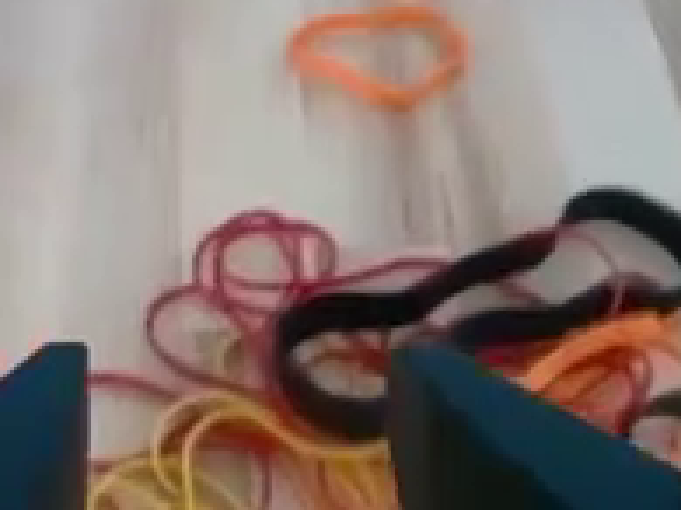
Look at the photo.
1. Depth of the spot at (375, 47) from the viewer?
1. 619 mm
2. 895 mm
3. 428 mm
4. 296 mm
3. 428 mm
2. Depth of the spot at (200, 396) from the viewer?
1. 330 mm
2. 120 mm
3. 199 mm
1. 330 mm
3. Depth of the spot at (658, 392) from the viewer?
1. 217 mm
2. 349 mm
2. 349 mm
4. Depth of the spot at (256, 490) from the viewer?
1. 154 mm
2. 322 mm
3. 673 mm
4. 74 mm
2. 322 mm
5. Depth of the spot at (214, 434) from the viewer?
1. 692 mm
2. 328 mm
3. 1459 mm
2. 328 mm
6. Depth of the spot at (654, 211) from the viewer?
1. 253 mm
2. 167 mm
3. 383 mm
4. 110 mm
3. 383 mm
